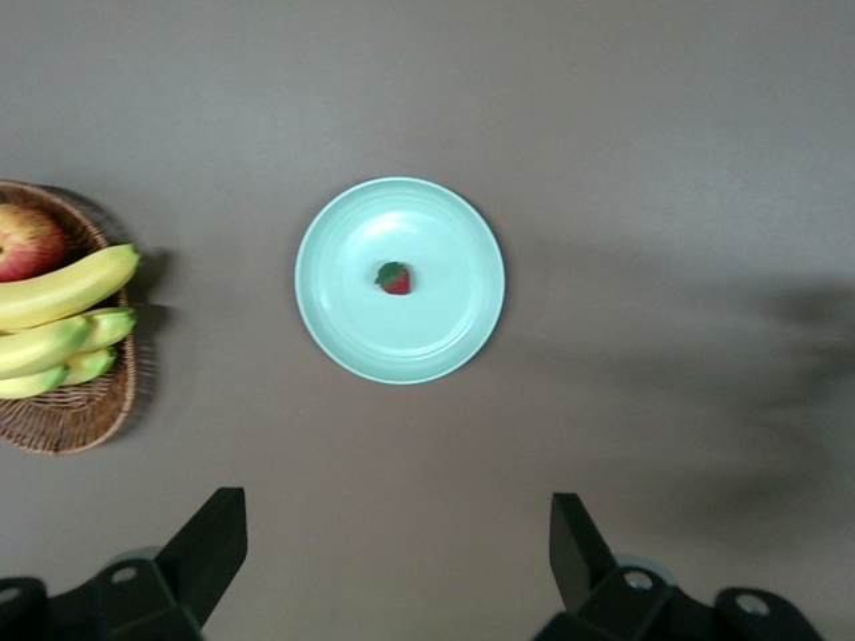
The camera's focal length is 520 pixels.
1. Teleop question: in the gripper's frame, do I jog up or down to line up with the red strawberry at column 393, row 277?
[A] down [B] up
[B] up
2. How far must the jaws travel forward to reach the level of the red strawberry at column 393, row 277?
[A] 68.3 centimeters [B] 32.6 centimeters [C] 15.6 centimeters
[B] 32.6 centimeters
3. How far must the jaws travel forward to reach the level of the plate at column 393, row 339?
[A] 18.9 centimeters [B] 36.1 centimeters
[B] 36.1 centimeters
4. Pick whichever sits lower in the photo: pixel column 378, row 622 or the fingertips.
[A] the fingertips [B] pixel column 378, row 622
[B] pixel column 378, row 622
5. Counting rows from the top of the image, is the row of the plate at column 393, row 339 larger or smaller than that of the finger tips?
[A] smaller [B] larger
[A] smaller
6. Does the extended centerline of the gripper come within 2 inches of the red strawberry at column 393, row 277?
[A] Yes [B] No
[B] No
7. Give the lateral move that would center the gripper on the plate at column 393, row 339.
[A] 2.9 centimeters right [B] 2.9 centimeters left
[B] 2.9 centimeters left
